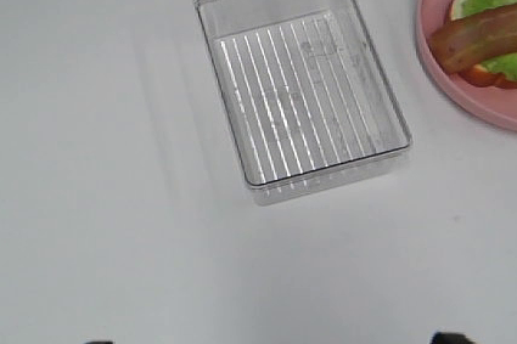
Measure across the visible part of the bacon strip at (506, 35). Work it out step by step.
Real size ≈ 4.0 cm
Edges: (497, 7), (512, 51)
Size in the image = √((512 - 497)² + (51 - 7)²) = 46 px
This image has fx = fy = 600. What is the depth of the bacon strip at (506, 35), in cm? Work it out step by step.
Depth = focal length · real size / size in the image = 600 · 4.0 / 46 = 52.2 cm
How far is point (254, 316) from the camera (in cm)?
46.2
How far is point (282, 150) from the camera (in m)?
0.513
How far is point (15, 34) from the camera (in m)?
0.564
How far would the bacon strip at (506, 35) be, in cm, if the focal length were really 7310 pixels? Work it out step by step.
Depth = focal length · real size / size in the image = 7310 · 4.0 / 46 = 635.7 cm
